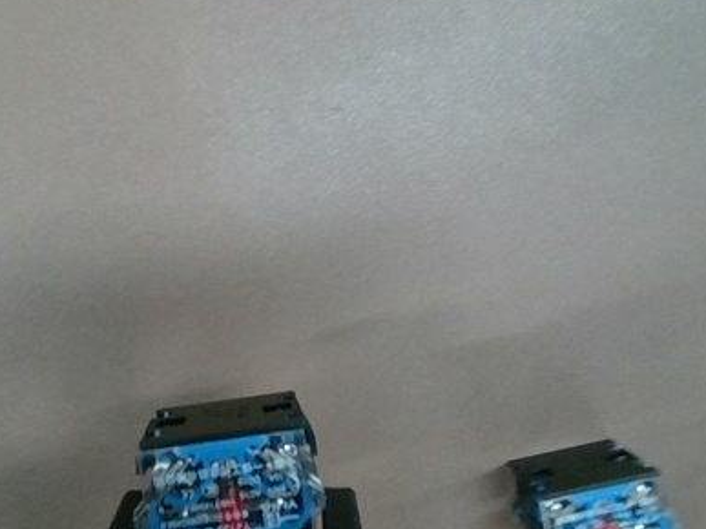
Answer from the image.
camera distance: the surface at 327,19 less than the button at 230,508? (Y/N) N
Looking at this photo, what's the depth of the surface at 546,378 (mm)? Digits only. 212
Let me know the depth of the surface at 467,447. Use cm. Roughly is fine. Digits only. 21
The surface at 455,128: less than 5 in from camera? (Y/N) N
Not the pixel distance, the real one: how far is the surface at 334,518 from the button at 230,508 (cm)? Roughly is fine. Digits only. 2
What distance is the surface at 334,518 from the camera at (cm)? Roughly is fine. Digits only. 14
